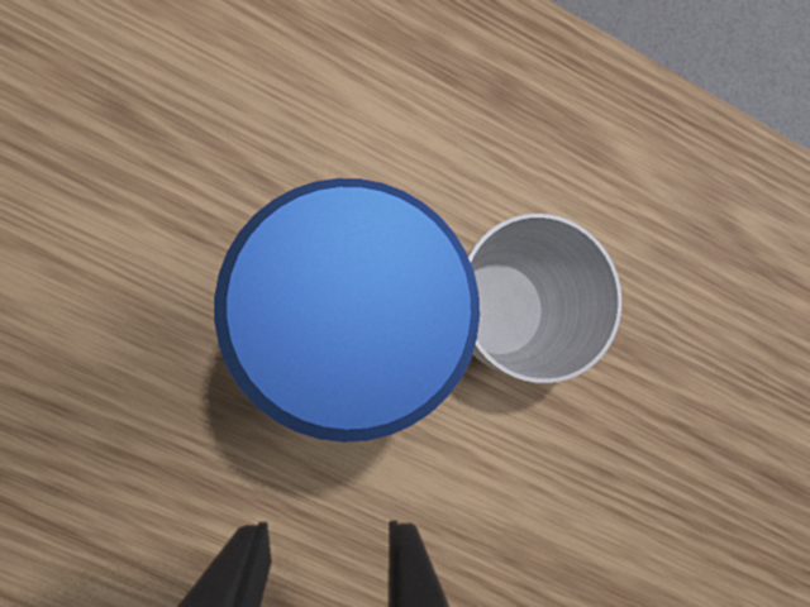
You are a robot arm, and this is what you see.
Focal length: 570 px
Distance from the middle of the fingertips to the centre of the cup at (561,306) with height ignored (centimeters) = 10.0
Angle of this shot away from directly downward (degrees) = 11
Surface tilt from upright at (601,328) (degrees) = 4
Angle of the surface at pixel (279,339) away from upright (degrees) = 90
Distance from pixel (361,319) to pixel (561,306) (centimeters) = 13.8
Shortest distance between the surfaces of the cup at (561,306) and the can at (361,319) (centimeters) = 0.8
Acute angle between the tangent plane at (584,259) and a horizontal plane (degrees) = 83
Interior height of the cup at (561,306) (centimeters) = 5.3
